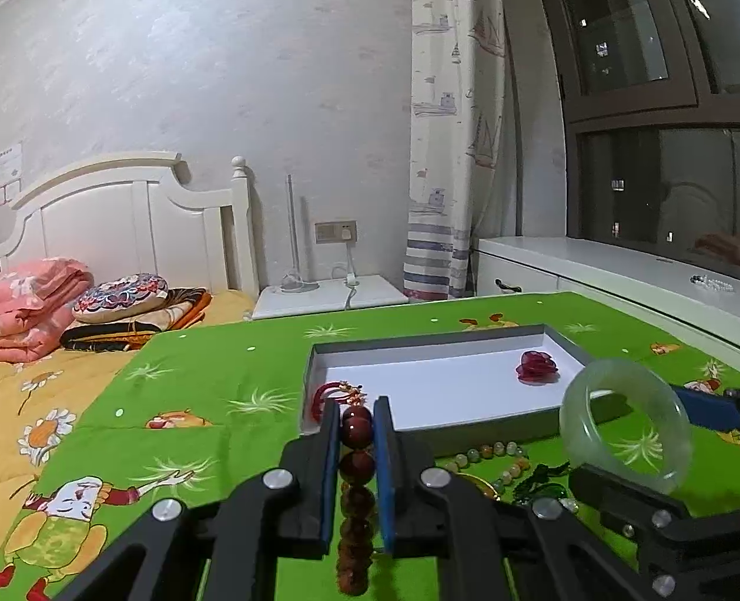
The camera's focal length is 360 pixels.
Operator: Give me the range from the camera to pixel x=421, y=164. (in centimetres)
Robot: 125.8 centimetres.
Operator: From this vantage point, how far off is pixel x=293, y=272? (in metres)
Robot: 1.519 metres.
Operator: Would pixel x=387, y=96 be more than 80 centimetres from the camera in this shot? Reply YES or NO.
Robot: YES.
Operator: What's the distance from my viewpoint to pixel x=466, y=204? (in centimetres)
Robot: 103.0 centimetres.
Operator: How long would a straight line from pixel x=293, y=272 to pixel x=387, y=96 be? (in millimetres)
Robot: 879 millimetres.
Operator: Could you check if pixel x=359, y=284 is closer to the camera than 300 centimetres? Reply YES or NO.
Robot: YES.
